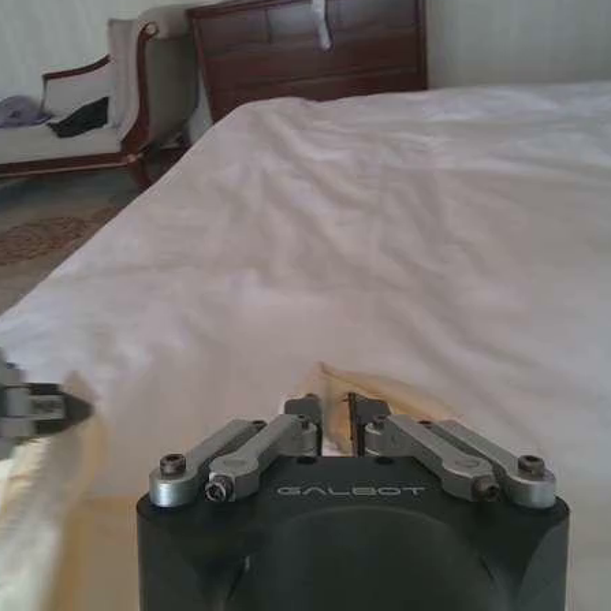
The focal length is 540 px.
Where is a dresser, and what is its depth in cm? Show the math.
Pixel: (260, 51)
Endpoints: (200, 63), (424, 30)
Size in pixels = sqrt((424 - 200)^2 + (63 - 30)^2) = 226 px
Real size: about 113.9 cm
Distance = focal length * real size / size in pixels = 540 * 113.9 / 226 = 272.2 cm
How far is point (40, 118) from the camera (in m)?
3.31
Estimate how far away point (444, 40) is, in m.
2.99
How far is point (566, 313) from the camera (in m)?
0.45
